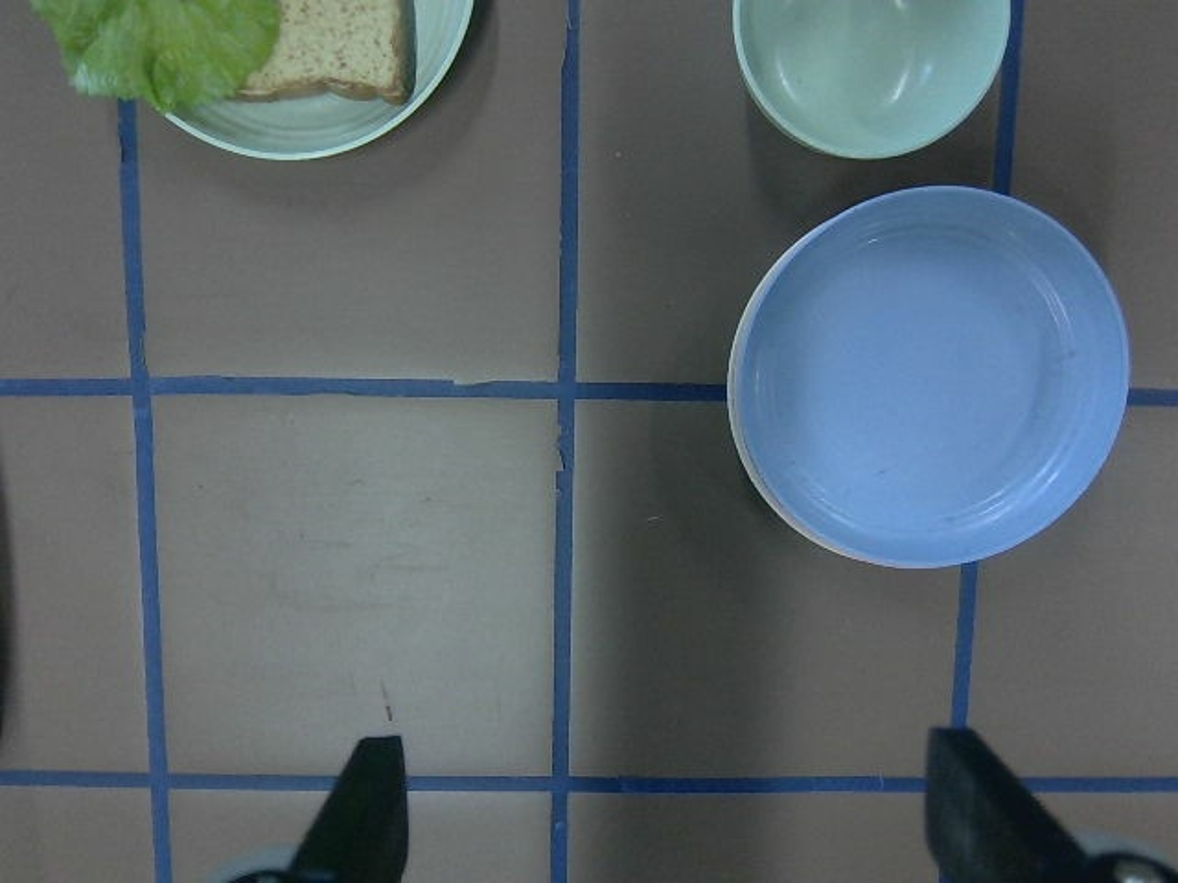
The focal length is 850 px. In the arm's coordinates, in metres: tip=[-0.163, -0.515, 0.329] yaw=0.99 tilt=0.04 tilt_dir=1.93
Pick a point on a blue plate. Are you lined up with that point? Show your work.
Blue plate: pixel (930, 363)
Where the gripper would land: (606, 496)
Gap right in the image ≈ 0.186 m
Gap up in the image ≈ 0.074 m
Image right, in the arm's axes = (cos(yaw), sin(yaw)) = (cos(0.99), sin(0.99)) = (0.549, 0.836)
Image up, in the arm's axes = (-sin(yaw), cos(yaw)) = (-0.836, 0.549)
Move = gap right × image right + gap up × image up = 0.186 × (0.549, 0.836) + 0.074 × (-0.836, 0.549) = (0.040, 0.196) m
Target = tip + move = (-0.163, -0.515) + (0.040, 0.196) = (-0.123, -0.319) m
Length of the move = √(0.040² + 0.196²) = 0.200 m
Lined up (within 0.02 m)? 0.200 ≥ 0.02, so no
